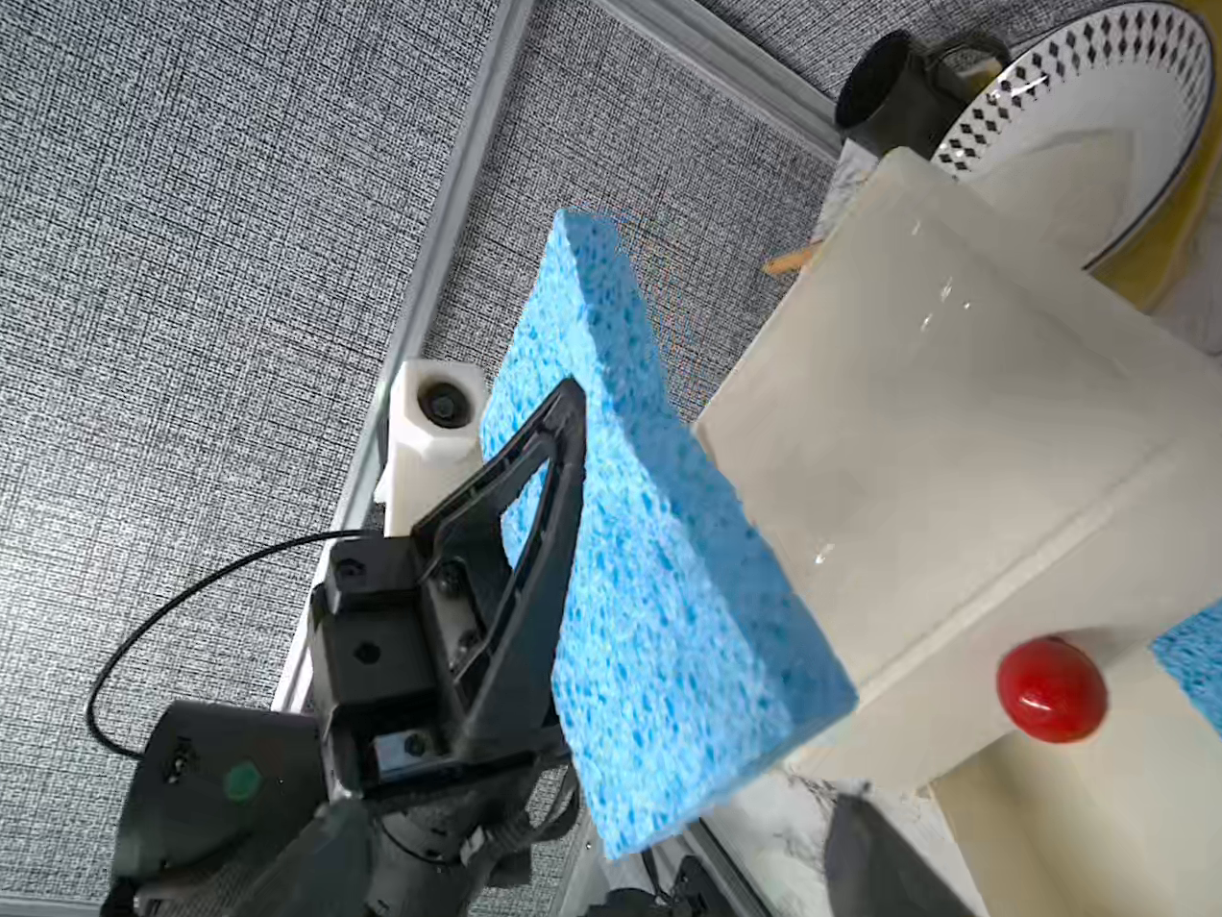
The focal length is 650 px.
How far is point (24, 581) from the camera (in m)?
0.60
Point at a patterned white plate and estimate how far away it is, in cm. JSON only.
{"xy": [1073, 141], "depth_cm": 46.7}
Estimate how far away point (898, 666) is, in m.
0.23
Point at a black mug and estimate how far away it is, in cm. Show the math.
Position in the image: (900, 101)
Edge pixels: (872, 46), (958, 119)
Span in pixels = √((958 - 872)² + (119 - 46)²) = 113 px
Physical span ≈ 10.1 cm
Distance from the camera = focal length × physical span / span in pixels = 650 × 10.1 / 113 = 58.1 cm
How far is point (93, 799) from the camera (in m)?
0.65
